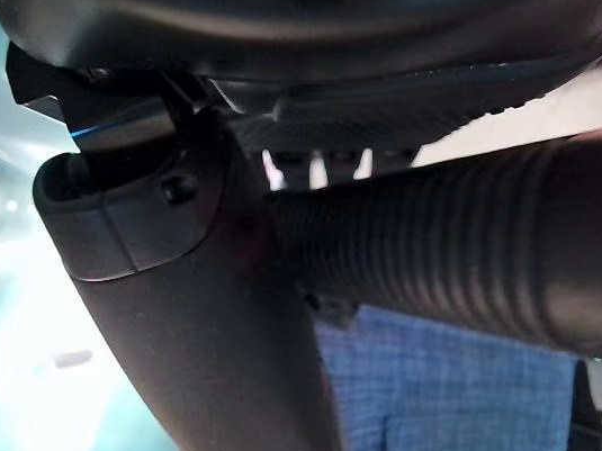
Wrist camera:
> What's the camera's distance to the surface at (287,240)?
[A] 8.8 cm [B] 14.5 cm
A
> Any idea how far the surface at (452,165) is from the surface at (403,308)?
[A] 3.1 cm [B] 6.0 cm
A
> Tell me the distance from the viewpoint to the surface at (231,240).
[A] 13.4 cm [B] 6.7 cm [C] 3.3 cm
B
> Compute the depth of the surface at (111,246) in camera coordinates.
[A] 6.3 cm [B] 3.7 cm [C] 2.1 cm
A
